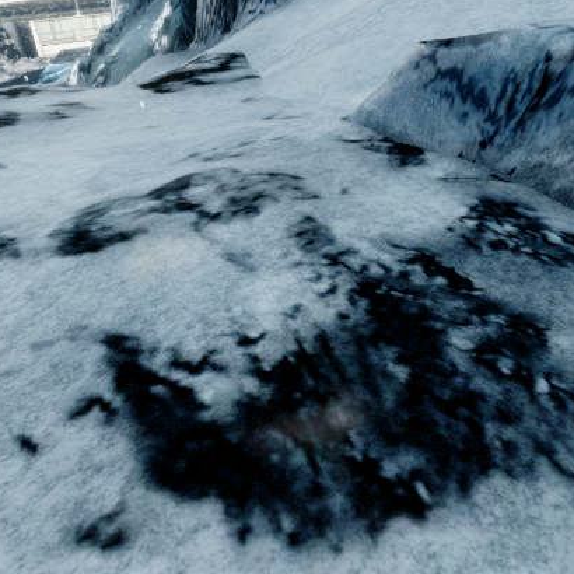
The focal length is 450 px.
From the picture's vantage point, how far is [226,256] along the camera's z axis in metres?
1.58

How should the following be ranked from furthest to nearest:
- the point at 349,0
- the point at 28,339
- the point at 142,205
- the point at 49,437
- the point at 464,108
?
the point at 349,0 → the point at 464,108 → the point at 142,205 → the point at 28,339 → the point at 49,437

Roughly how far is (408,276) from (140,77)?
436 inches

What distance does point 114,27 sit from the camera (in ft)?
43.1

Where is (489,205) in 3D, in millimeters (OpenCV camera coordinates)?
(860, -341, 2131)

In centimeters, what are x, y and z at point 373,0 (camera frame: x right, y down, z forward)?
(108, -381, 663)

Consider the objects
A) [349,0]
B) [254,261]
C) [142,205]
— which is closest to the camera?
[254,261]

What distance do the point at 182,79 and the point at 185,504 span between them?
6591mm

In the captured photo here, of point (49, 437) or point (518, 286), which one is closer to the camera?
point (49, 437)

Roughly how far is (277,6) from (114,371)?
375 inches

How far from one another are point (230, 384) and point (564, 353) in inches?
36.6

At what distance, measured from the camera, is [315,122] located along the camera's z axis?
3506 millimetres

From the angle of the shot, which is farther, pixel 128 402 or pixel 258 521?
pixel 128 402

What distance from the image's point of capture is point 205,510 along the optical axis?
788 mm

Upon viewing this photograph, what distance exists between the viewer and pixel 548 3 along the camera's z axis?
4210mm

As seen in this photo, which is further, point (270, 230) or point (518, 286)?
point (270, 230)

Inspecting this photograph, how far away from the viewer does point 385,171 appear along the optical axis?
2.47 meters

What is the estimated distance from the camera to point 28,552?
71 cm

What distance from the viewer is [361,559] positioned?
76 centimetres

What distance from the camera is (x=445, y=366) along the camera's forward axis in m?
1.19

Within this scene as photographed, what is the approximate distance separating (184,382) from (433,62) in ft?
8.74

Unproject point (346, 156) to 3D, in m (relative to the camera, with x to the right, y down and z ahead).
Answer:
(0.31, -0.71, 2.64)

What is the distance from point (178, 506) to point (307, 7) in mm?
9013
